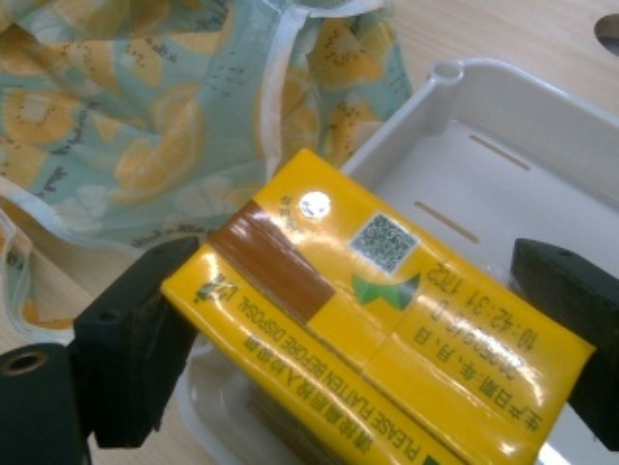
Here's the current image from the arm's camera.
Question: Depth of the white tray at 573,154 from the viewer, in metres? Round it. Number only.
Answer: 0.21

Question: How far away does the point at 132,436 sit from the point where this was shot, in metres? Round it. Number only.
Answer: 0.07

Question: Which is at a greater distance from the camera, the point at 22,181 or the fruit-print bag at 117,117?
Answer: fruit-print bag at 117,117

